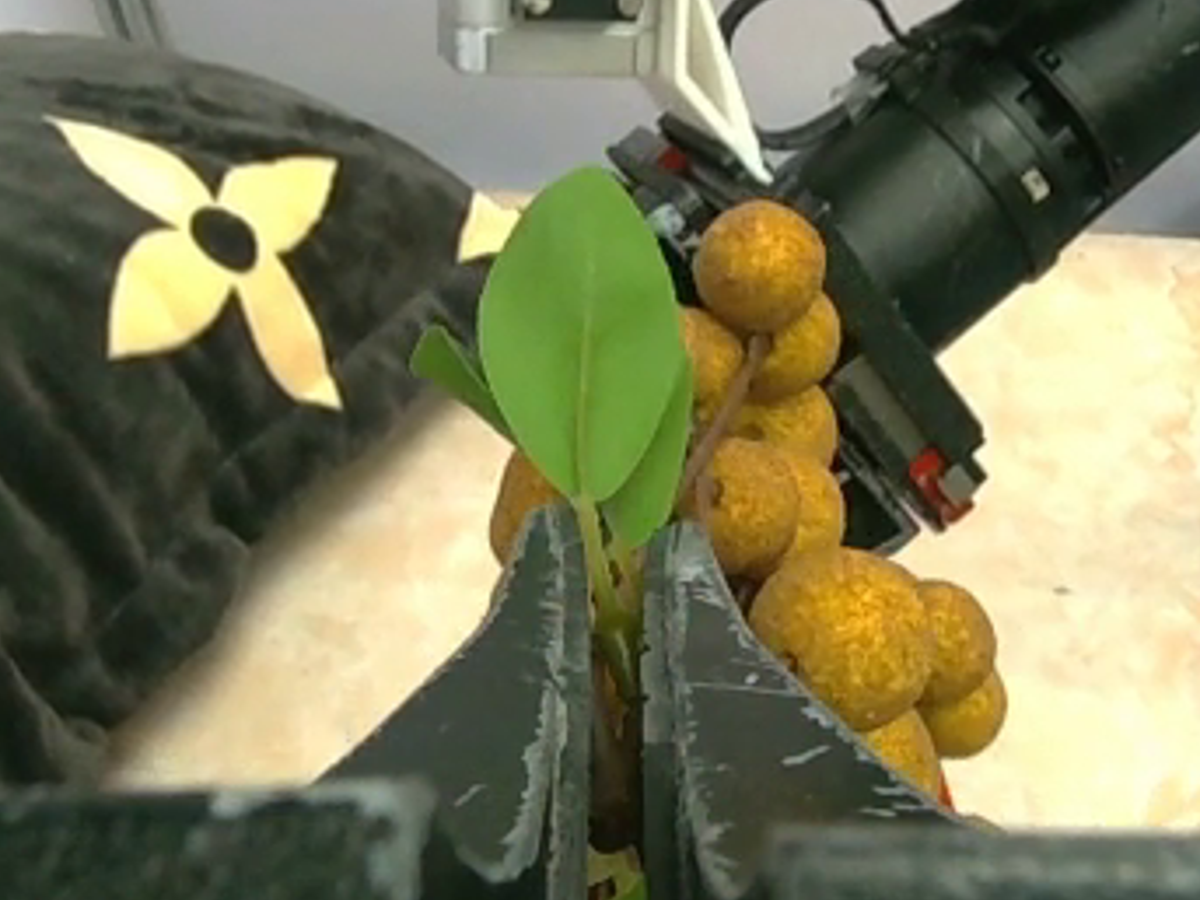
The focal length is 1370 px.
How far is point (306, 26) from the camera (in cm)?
92.1
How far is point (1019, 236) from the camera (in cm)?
29.4
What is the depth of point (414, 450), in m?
0.702
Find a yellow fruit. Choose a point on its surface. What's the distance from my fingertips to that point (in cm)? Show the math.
Where the fingertips would meet: at (628, 557), depth: about 14.9 cm
Yellow fruit: at (837, 614), depth: about 18.7 cm
Ahead = object depth - fingertip depth = 18.7 - 14.9 = 3.8 cm
Right of the fingertips: about 2.9 cm
Down from the fingertips: about 1.3 cm
Distance = sqrt(ahead^2 + right^2 + down^2) = sqrt(3.8^2 + 2.9^2 + 1.3^2) = 5.0 cm
